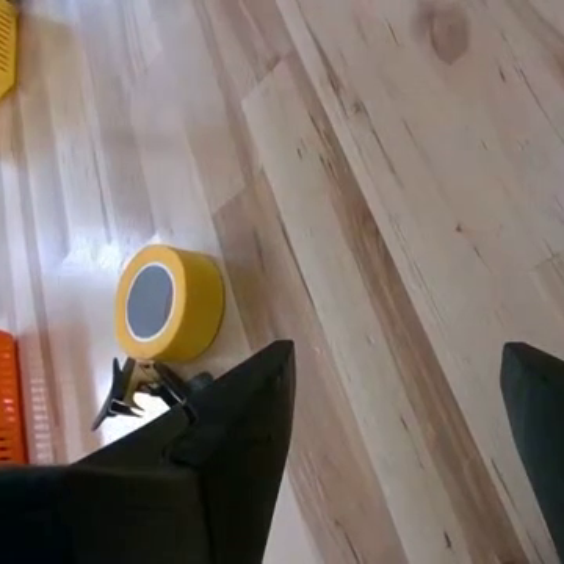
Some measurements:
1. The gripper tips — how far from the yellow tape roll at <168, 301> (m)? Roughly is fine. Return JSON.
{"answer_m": 0.18}
